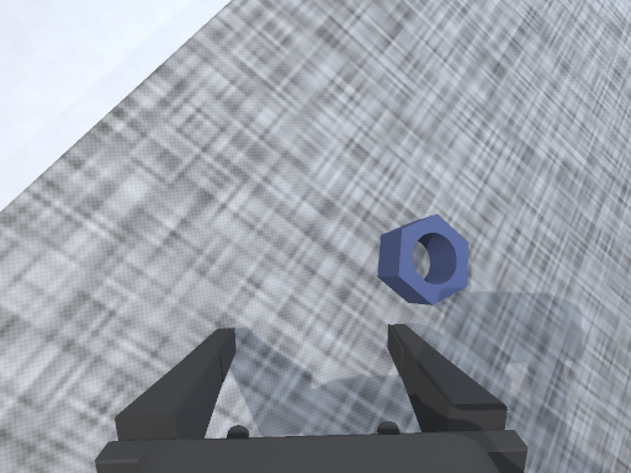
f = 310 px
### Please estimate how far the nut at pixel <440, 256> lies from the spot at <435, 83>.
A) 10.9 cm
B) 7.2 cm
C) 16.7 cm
A) 10.9 cm

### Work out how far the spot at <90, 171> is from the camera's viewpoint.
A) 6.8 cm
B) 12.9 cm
B) 12.9 cm

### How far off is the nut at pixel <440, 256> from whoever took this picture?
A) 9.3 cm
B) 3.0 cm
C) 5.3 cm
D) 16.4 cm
D) 16.4 cm

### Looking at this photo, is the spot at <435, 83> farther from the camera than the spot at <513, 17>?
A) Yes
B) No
B) No

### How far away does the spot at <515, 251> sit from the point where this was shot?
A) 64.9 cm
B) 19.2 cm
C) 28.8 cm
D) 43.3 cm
B) 19.2 cm

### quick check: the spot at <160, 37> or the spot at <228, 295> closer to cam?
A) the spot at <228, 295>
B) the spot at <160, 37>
A) the spot at <228, 295>

